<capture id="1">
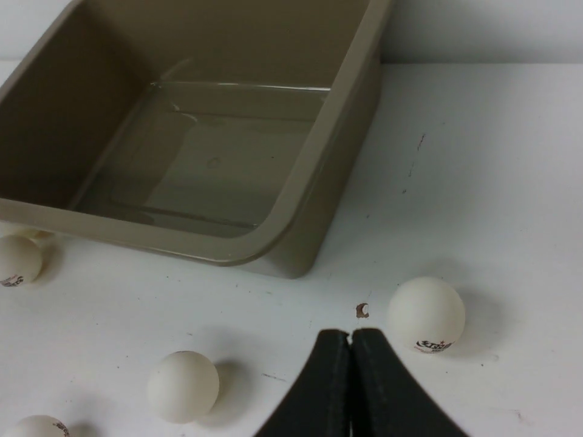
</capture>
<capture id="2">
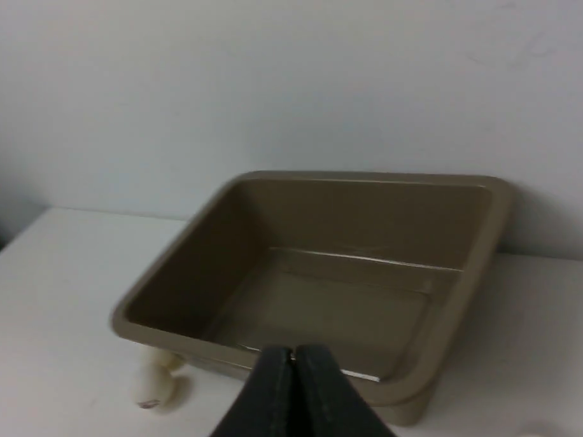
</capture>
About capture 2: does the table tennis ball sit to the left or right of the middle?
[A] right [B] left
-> [B] left
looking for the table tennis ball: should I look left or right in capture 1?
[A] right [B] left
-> [A] right
